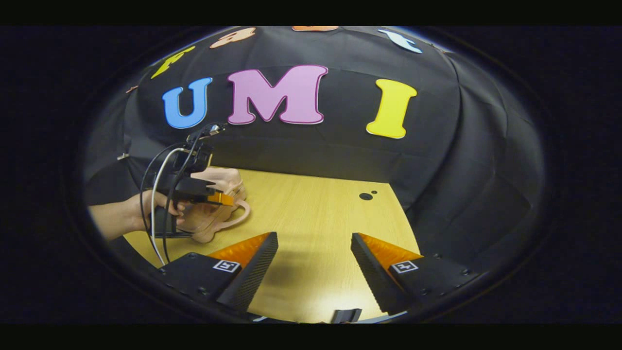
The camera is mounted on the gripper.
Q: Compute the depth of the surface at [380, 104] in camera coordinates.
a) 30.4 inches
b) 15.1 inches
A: b)
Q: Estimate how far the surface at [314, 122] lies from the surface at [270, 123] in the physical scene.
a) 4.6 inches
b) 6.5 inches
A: b)
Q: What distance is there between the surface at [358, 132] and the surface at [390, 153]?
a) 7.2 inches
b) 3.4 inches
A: a)
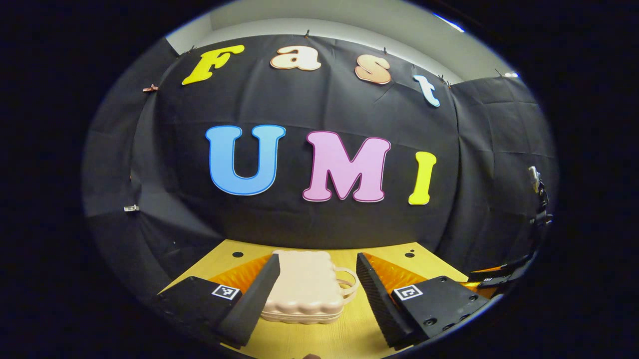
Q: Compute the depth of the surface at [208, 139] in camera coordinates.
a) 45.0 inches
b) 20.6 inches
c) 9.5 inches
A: b)
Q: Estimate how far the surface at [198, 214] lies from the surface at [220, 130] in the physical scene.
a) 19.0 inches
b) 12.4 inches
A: a)
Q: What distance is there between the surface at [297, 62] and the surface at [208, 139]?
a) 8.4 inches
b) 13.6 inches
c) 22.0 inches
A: c)
